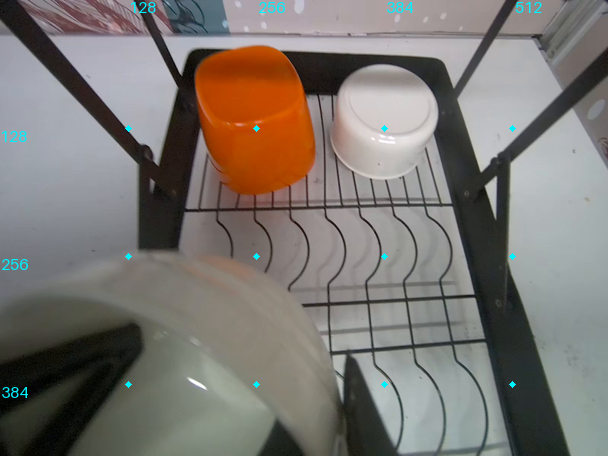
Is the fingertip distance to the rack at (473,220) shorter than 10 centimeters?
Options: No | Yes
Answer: No
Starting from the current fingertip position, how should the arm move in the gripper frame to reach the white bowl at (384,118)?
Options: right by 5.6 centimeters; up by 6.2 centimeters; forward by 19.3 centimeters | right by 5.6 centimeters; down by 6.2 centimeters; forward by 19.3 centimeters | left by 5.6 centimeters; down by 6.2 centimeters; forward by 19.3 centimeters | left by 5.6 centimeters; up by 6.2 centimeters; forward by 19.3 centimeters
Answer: right by 5.6 centimeters; up by 6.2 centimeters; forward by 19.3 centimeters
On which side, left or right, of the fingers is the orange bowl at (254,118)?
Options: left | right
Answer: left
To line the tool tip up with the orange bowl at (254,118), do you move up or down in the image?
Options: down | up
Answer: up
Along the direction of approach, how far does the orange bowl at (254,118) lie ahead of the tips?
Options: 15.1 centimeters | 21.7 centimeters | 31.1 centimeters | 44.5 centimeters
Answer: 15.1 centimeters
